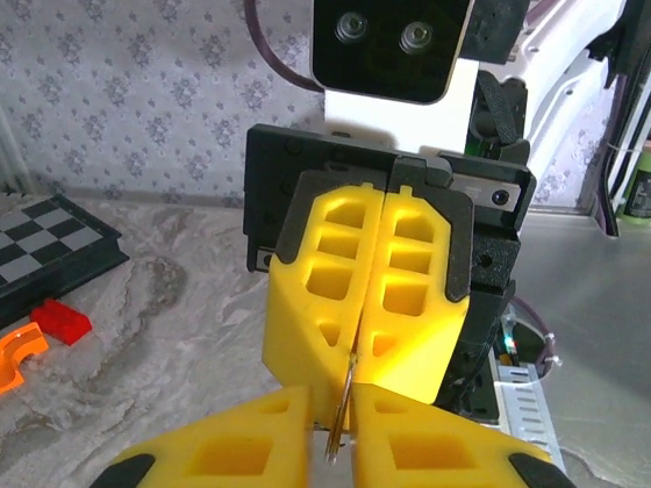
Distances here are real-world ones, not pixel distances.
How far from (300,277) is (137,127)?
2.458ft

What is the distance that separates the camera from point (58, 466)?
391 mm

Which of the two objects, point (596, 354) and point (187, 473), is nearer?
point (187, 473)

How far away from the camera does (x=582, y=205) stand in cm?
71.9

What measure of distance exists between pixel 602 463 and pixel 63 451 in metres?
0.474

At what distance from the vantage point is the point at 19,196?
2.647ft

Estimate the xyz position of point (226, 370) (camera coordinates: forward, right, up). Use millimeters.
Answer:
(476, -104, -132)

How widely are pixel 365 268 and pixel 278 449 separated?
0.056 m

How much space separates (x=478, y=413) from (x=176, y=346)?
32.0 centimetres

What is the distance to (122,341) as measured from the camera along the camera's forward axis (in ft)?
1.666

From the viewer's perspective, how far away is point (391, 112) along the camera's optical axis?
0.529 ft

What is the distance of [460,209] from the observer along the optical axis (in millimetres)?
133

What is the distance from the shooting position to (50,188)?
2.819ft

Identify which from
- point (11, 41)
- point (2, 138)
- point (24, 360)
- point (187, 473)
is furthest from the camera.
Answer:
point (2, 138)

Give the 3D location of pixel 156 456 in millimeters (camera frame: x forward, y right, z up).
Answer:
(65, -24, -30)

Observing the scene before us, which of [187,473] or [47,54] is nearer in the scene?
[187,473]

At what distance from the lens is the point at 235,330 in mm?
521
